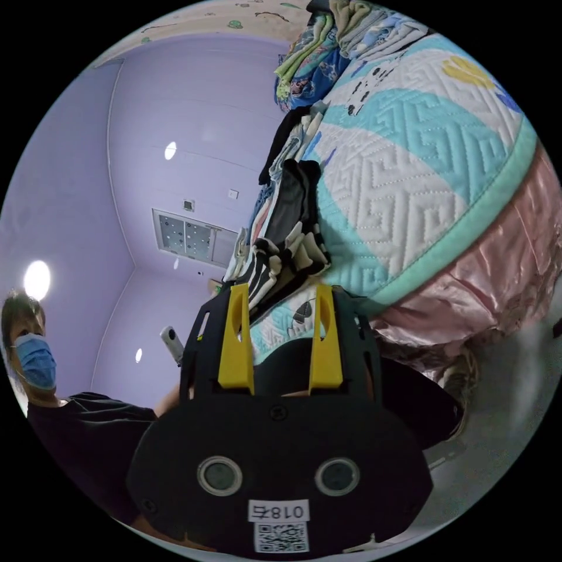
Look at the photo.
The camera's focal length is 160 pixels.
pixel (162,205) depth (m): 1.8
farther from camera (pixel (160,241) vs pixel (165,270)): pixel (165,270)
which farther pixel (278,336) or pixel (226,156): pixel (226,156)
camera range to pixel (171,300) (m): 3.1
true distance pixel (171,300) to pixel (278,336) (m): 3.7
